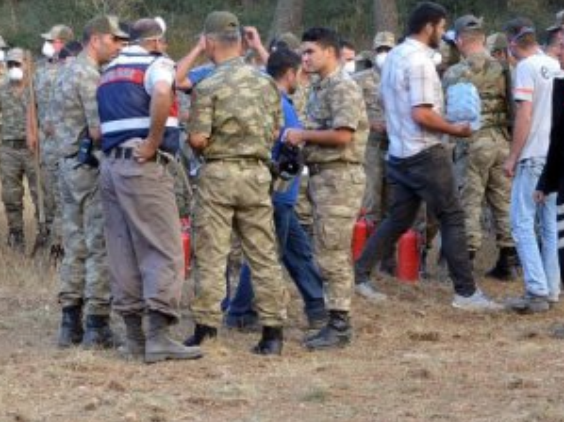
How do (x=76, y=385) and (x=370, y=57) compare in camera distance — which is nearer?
(x=76, y=385)

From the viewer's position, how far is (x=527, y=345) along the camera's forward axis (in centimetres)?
1185

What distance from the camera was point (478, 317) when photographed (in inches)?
526

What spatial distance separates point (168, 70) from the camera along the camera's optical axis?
34.9 feet

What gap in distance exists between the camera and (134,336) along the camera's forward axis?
11.3 m

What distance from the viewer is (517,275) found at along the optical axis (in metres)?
15.5

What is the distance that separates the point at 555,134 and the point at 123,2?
2098 centimetres

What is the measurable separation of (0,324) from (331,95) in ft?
10.6

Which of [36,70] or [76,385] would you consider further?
[36,70]

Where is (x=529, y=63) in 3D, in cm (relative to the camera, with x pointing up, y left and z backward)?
(116, -193, -1341)

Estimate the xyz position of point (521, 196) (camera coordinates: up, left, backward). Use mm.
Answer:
(114, -1866, -13407)

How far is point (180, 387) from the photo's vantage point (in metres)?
10.2

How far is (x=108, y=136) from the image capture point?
10956 mm

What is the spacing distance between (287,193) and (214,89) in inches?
57.8

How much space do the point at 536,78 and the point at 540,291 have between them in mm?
1669

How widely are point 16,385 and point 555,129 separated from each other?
4.27 metres

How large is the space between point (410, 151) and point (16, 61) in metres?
6.13

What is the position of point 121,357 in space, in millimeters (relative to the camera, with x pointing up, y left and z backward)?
(-968, 1062, -11252)

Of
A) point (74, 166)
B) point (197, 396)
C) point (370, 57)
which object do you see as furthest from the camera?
point (370, 57)

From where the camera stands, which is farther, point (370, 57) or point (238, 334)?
point (370, 57)

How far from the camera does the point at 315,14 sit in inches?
1527

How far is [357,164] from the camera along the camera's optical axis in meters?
12.0

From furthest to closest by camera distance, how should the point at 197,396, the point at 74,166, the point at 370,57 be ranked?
the point at 370,57, the point at 74,166, the point at 197,396
